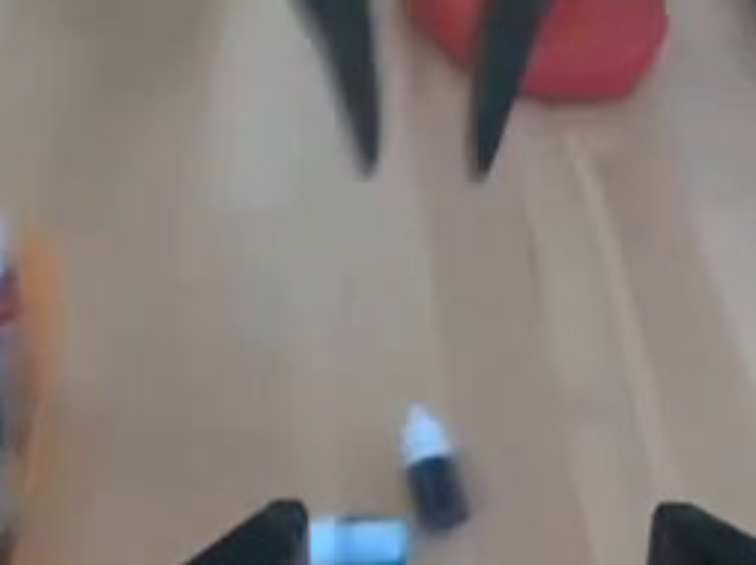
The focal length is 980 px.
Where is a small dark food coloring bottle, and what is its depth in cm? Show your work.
Position in the image: (437, 497)
Endpoints: (414, 406), (448, 531)
Size in pixels = √((448 − 414)² + (531 − 406)²) = 130 px
True size ≈ 5.1 cm
Depth = focal length × true size / size in pixels = 980 × 5.1 / 130 = 38.4 cm
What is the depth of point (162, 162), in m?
0.423
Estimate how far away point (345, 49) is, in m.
0.246
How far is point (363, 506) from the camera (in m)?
0.359
